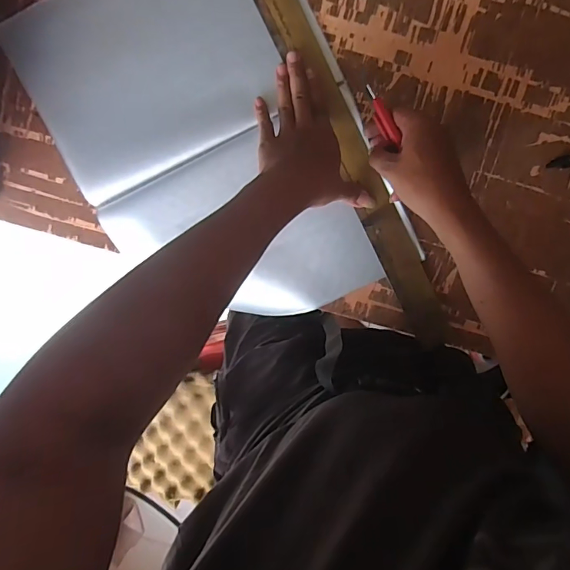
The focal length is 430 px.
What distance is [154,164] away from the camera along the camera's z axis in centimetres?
53.0

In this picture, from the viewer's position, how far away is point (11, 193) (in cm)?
57.0

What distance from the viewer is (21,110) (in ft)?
1.787

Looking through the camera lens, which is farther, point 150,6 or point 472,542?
point 150,6

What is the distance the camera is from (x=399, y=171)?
0.403m

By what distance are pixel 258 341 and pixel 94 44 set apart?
0.427 metres

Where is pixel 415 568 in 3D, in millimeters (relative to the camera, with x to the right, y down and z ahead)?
(62, 130, 207)

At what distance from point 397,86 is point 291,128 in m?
0.141

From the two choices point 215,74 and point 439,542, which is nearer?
point 439,542

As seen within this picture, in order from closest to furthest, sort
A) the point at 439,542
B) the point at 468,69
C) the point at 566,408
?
the point at 439,542 < the point at 566,408 < the point at 468,69

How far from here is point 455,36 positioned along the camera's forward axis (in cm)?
46.1

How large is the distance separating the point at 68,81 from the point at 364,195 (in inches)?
14.60

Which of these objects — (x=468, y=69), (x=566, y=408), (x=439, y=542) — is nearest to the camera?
(x=439, y=542)

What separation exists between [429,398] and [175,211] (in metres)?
0.349

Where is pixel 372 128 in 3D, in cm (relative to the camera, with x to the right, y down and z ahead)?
(10.1, -18.0, 47.5)

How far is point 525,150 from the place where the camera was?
47.8 centimetres

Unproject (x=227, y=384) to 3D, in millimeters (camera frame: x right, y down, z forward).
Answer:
(-71, 127, 594)

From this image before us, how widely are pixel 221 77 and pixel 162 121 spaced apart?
0.087 m

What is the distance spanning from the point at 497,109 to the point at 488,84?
30 mm

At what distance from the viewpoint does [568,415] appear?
332mm

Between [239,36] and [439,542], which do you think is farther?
[239,36]

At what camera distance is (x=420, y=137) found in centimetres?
38.9

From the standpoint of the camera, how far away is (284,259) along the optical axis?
0.537 meters
